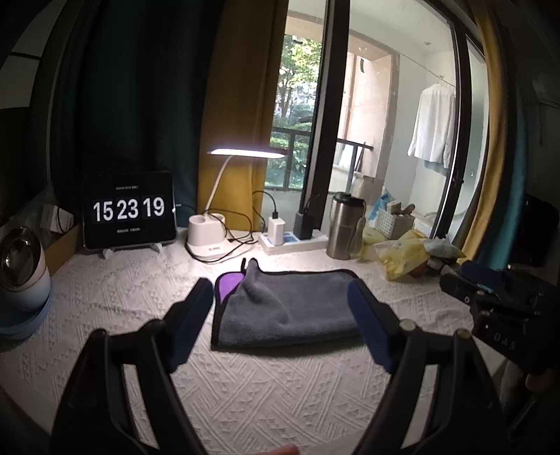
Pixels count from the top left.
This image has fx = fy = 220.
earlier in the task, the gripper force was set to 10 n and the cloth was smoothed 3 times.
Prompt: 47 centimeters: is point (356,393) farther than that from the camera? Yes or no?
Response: No

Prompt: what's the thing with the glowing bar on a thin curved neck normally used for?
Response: lighting up a desk or table

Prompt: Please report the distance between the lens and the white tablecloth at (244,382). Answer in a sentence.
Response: The depth is 21.3 centimeters.

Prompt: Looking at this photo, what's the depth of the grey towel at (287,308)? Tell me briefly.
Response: About 34.3 centimeters.

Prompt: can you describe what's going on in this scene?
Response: a dark grey cloth with a purple patch lies on a white textured table, with black gripper fingers reaching in from the bottom. behind it are a lit desk lamp, a digital clock display, a metal canister and some cables. there's a window with curtains at the back, and white laundry hanging beyond it.

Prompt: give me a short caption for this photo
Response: robot gripper facing a grey cloth on a white table

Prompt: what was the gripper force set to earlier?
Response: 10 n

